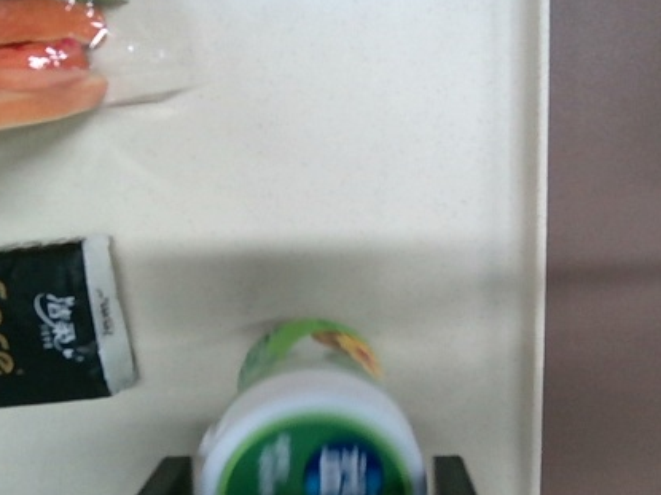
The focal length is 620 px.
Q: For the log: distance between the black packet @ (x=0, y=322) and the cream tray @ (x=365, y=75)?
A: 146 millimeters.
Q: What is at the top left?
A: It is something orange and red in clear plastic wrapping.
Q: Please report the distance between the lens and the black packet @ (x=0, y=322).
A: 201 millimeters.
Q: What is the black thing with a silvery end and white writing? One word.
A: Packet
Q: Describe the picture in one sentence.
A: A gripper's dark fingertips are on either side of a white container with a green lid, on a pale surface that also holds a black packet and something orange in clear plastic.
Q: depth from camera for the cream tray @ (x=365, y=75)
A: 213 millimeters.
